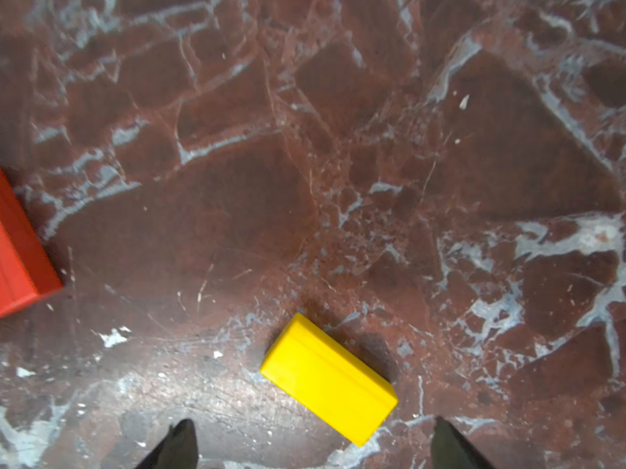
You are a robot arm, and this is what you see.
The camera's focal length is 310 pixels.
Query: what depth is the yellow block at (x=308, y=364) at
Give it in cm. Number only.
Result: 14.0
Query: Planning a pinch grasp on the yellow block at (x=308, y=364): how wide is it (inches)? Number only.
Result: 1.2
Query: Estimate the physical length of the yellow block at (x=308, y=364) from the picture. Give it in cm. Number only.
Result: 6.1
